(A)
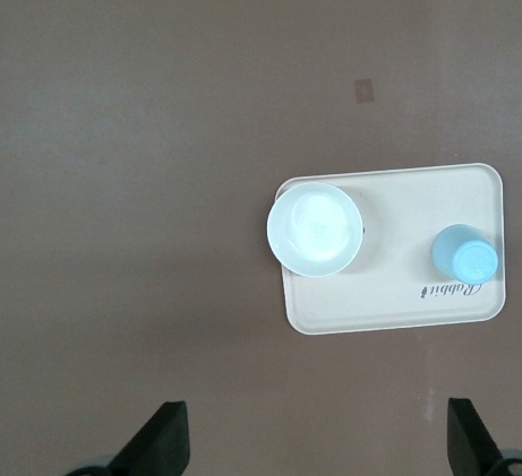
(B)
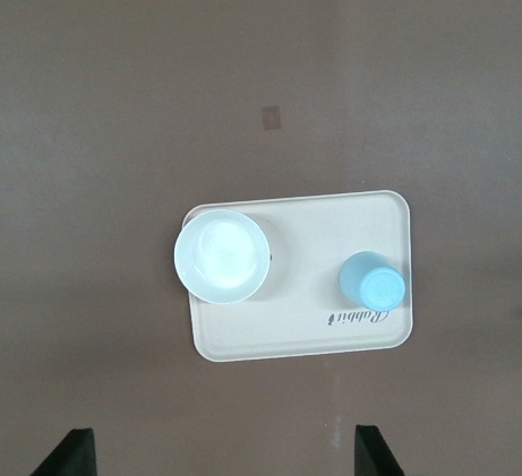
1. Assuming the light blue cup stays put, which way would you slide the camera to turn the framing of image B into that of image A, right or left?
left
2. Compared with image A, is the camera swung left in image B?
no
